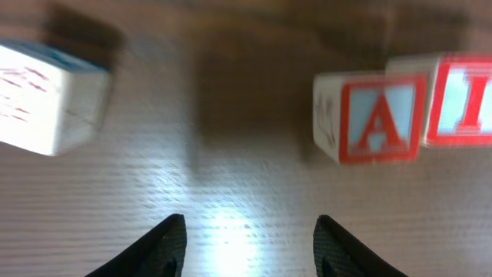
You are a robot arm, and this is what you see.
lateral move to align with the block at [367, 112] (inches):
right by 1.6
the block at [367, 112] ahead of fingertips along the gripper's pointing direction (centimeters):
0.6
